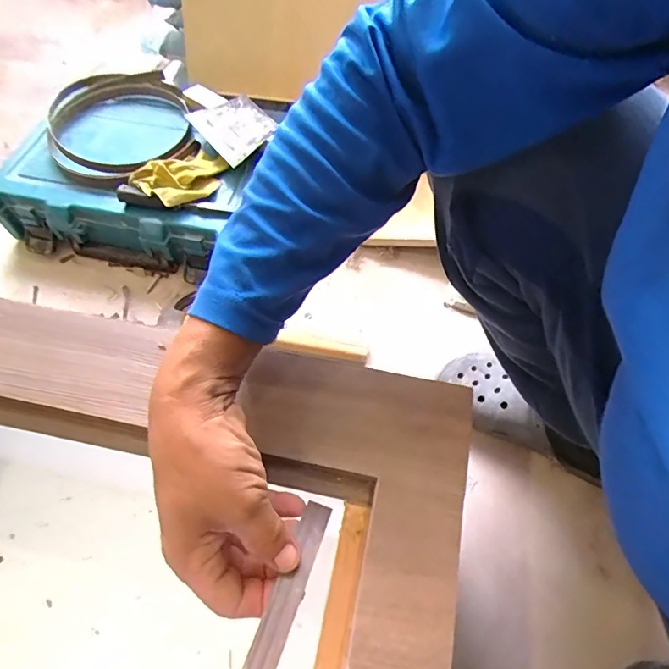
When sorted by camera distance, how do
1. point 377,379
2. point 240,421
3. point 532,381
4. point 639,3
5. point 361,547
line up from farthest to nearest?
1. point 532,381
2. point 377,379
3. point 361,547
4. point 240,421
5. point 639,3

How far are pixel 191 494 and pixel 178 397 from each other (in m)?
0.054

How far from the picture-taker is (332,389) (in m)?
0.382

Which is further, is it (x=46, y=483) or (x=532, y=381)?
(x=46, y=483)

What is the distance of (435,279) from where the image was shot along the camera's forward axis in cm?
75.6

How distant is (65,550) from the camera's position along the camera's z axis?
538mm

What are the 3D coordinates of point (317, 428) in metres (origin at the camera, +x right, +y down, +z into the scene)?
(-0.013, 0.072, 0.366)

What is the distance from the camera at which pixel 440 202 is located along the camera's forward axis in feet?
1.210

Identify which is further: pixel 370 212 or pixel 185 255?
pixel 185 255

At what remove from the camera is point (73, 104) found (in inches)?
31.48

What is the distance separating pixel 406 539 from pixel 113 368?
0.266m

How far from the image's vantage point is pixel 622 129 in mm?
276

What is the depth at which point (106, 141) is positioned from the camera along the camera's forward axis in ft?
2.545

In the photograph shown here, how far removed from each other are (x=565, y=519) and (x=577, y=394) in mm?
280

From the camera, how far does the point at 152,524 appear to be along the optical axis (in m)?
0.554

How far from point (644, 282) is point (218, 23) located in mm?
870

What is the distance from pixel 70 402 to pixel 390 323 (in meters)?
0.493

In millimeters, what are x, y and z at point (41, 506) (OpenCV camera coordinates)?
(-345, 203, 560)

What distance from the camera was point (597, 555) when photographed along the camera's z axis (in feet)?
1.822

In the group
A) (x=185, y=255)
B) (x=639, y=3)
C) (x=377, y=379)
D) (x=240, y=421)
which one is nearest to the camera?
(x=639, y=3)

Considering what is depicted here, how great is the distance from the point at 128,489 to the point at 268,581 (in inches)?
13.04

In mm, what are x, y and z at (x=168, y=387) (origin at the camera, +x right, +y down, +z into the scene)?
(-94, 30, 269)

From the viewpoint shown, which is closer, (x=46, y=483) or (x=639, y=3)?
(x=639, y=3)
